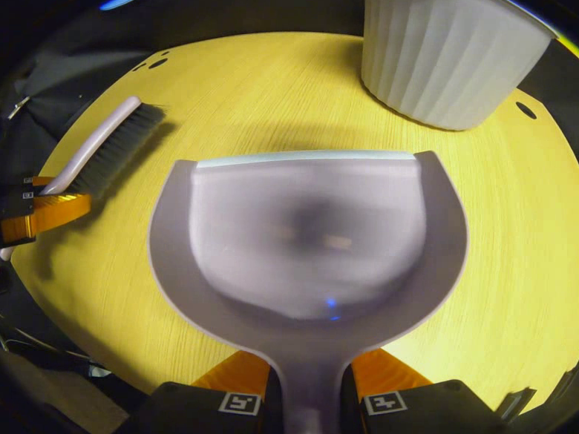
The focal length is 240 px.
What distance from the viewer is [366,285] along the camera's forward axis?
0.502ft

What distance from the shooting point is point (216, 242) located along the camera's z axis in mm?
175

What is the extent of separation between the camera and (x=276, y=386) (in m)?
0.080

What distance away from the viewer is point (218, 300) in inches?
5.95

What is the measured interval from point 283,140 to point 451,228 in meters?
0.204

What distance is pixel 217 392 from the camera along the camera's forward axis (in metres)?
0.065

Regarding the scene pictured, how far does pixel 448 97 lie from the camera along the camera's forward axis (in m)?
0.185

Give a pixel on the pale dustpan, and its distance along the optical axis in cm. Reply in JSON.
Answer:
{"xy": [306, 241], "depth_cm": 17.1}

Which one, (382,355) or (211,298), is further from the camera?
(211,298)

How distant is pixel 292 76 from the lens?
32.4cm

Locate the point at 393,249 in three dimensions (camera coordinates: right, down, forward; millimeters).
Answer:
(74, 26, 158)

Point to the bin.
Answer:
(442,48)

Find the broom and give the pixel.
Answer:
(109, 145)

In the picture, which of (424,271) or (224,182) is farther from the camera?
(224,182)

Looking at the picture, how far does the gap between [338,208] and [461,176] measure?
6.62 inches

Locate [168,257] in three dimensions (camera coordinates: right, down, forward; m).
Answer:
(-0.083, 0.029, 0.145)

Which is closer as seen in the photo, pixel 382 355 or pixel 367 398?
pixel 367 398

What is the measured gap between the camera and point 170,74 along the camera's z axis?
403 mm

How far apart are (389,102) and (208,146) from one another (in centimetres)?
23.6

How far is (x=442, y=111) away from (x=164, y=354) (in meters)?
0.428

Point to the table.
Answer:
(521, 241)
